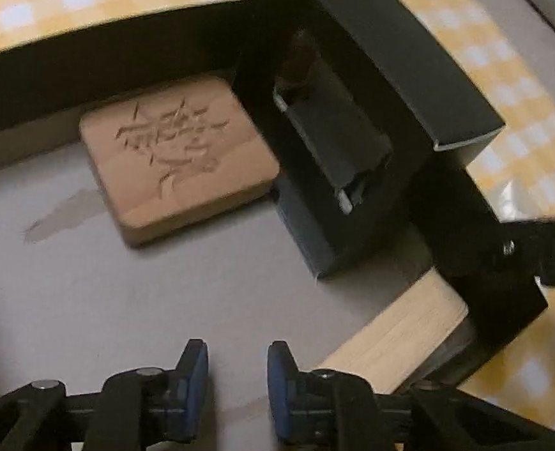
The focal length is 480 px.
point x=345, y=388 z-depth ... 10.0 cm
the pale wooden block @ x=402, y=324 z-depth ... 16.8 cm
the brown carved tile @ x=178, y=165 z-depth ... 19.9 cm
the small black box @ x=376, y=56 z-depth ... 14.3 cm
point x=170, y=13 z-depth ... 17.9 cm
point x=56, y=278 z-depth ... 18.0 cm
